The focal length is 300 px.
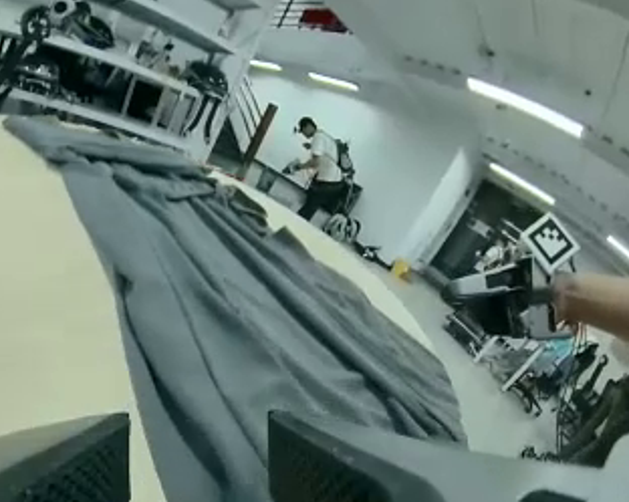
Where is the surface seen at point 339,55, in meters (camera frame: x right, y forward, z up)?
(0.623, 5.130, 3.412)

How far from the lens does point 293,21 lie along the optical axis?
5403 mm

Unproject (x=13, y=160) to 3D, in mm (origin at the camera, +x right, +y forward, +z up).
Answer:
(-404, 279, 142)

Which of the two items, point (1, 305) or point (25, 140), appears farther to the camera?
point (25, 140)

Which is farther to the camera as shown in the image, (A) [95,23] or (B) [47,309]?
(A) [95,23]

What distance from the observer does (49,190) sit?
28.0 centimetres

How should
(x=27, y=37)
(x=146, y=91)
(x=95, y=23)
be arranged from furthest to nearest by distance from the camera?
(x=146, y=91), (x=95, y=23), (x=27, y=37)

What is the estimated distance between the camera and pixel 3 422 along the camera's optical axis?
0.289ft

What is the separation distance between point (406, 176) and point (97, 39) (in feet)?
15.644

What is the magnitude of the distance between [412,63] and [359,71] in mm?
1501

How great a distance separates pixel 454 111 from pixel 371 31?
207.1 centimetres

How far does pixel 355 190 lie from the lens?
5.672 metres

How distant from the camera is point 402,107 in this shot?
5278 mm

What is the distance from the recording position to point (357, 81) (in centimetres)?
561.2

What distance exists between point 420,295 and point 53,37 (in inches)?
207.99

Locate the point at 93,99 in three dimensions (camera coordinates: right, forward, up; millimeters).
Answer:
(-2311, 2610, 1791)

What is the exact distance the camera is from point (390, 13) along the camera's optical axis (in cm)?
313.1

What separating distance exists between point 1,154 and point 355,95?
243.07 inches

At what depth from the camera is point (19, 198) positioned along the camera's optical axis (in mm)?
232

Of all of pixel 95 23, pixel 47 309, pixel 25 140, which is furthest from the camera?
pixel 95 23

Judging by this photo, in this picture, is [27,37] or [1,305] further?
[27,37]

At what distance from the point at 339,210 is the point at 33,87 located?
4816 millimetres

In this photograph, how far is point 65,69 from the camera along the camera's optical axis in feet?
7.202
